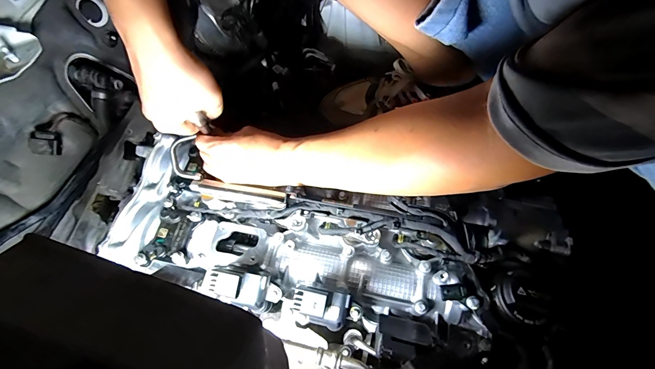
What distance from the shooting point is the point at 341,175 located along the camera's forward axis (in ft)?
1.02

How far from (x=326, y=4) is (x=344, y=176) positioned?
426mm

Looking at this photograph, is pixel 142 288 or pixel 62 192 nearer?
pixel 142 288

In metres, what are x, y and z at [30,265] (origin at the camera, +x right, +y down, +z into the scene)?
(-0.191, 0.052, 0.206)

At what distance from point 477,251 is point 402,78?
0.842 feet

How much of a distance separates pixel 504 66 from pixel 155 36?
27.3 centimetres

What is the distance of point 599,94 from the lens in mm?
144

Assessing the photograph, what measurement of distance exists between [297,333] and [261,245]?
10.9 centimetres

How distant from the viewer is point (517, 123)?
175 mm

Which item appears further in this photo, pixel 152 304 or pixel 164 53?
pixel 164 53

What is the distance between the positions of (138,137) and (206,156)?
4.41 inches

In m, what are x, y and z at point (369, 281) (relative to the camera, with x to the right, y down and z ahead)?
(0.049, 0.114, 0.375)

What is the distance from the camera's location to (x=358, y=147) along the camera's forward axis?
269 mm

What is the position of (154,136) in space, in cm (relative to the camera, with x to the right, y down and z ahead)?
(-24.2, -6.7, 44.8)

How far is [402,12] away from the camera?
0.26 m

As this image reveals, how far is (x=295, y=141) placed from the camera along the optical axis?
0.34 metres

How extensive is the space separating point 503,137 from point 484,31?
0.15m

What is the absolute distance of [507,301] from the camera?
0.31 metres

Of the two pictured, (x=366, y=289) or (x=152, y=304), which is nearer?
(x=152, y=304)

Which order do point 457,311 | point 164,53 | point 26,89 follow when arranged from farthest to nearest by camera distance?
point 26,89 > point 457,311 > point 164,53

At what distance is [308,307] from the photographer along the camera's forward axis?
1.000 ft

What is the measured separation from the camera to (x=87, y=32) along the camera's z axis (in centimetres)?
53.5

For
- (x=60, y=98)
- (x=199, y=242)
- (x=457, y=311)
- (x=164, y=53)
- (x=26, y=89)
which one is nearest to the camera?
(x=164, y=53)
